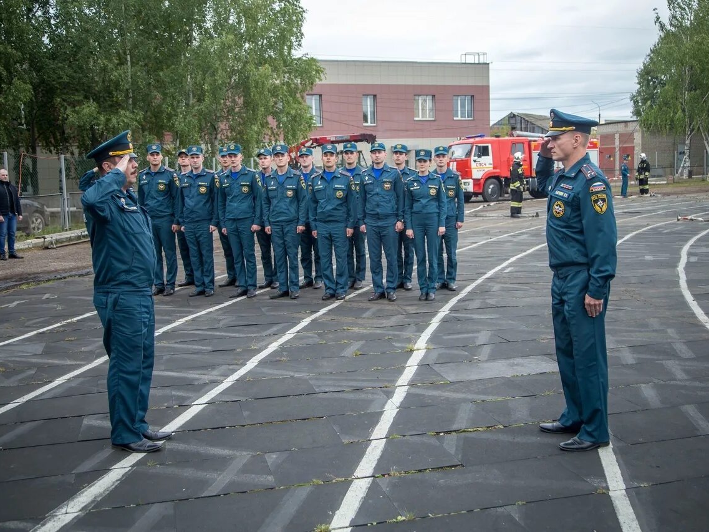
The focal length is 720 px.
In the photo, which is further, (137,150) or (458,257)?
(137,150)

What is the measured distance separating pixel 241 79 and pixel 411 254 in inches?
725

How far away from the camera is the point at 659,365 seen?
22.4 ft

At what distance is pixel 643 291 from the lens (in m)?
10.7

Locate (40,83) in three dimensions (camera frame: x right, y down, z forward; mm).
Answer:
(-10862, -6330, 25280)

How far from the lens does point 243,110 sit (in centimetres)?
2828

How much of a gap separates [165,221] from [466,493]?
846 cm

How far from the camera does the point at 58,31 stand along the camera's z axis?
25632 mm

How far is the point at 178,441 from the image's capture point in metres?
5.35

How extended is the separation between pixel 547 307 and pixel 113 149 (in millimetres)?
6248

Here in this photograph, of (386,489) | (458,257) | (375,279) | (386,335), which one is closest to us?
(386,489)

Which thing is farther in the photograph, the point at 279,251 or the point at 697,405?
the point at 279,251

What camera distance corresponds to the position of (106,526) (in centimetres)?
407

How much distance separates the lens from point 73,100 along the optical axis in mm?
25183

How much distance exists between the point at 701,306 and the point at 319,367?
5.46m

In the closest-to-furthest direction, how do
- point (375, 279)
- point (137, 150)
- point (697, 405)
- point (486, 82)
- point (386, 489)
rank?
point (386, 489) → point (697, 405) → point (375, 279) → point (137, 150) → point (486, 82)

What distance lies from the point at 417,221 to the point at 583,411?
20.3 feet

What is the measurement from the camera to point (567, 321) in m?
5.04

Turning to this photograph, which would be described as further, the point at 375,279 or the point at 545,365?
the point at 375,279

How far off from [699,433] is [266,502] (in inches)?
122

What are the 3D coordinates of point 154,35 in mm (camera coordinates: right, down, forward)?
(-7497, -8622, 27271)

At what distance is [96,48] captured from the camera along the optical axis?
25122mm

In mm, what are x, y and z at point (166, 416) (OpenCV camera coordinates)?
(-1522, 1224, 5902)
